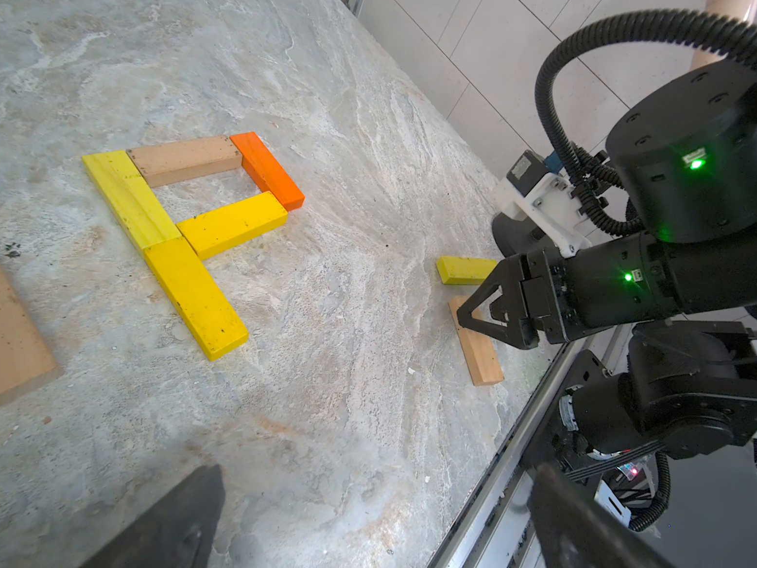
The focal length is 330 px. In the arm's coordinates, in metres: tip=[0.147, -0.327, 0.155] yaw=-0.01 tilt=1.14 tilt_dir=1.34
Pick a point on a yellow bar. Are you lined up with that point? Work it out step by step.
Yellow bar: pixel (462, 271)
Spot straight below the gripper: (275, 510)
Gap right in the image ≈ 0.173 m
Gap up in the image ≈ 0.224 m
Image right, in the arm's axes = (cos(yaw), sin(yaw)) = (cos(-0.01), sin(-0.01)) = (1.000, -0.010)
Image up, in the arm's axes = (-sin(yaw), cos(yaw)) = (0.010, 1.000)
Move = gap right * image right + gap up * image up = 0.173 * (1.000, -0.010) + 0.224 * (0.010, 1.000) = (0.175, 0.222) m
Target = tip + move = (0.147, -0.327) + (0.175, 0.222) = (0.322, -0.105) m
Distance to move = sqrt(0.175^2 + 0.222^2) = 0.283 m
Lined up (within 0.02 m)? 0.283 >= 0.02, so no
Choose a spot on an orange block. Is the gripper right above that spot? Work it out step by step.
Orange block: pixel (270, 177)
Spot straight below the gripper: (275, 510)
Gap right in the image ≈ -0.053 m
Gap up in the image ≈ 0.255 m
Image right, in the arm's axes = (cos(yaw), sin(yaw)) = (cos(-0.01), sin(-0.01)) = (1.000, -0.010)
Image up, in the arm's axes = (-sin(yaw), cos(yaw)) = (0.010, 1.000)
Move = gap right * image right + gap up * image up = -0.053 * (1.000, -0.010) + 0.255 * (0.010, 1.000) = (-0.050, 0.256) m
Target = tip + move = (0.147, -0.327) + (-0.050, 0.256) = (0.097, -0.071) m
Distance to move = sqrt((-0.050)^2 + 0.256^2) = 0.261 m
Lined up (within 0.02 m)? 0.261 >= 0.02, so no
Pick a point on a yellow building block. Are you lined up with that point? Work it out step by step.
Yellow building block: pixel (147, 224)
Spot straight below the gripper: (275, 510)
Gap right in the image ≈ -0.126 m
Gap up in the image ≈ 0.167 m
Image right, in the arm's axes = (cos(yaw), sin(yaw)) = (cos(-0.01), sin(-0.01)) = (1.000, -0.010)
Image up, in the arm's axes = (-sin(yaw), cos(yaw)) = (0.010, 1.000)
Move = gap right * image right + gap up * image up = -0.126 * (1.000, -0.010) + 0.167 * (0.010, 1.000) = (-0.124, 0.168) m
Target = tip + move = (0.147, -0.327) + (-0.124, 0.168) = (0.023, -0.159) m
Distance to move = sqrt((-0.124)^2 + 0.168^2) = 0.209 m
Lined up (within 0.02 m)? 0.209 >= 0.02, so no
